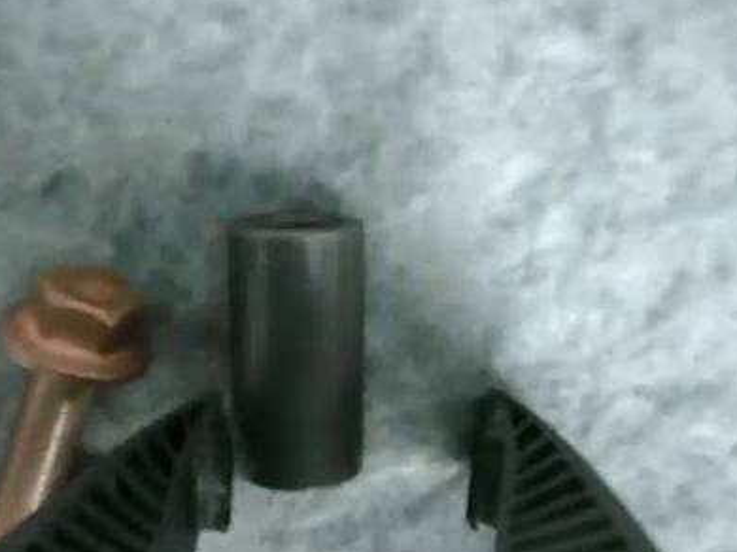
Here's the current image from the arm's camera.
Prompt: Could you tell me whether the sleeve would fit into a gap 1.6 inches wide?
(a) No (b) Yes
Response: b

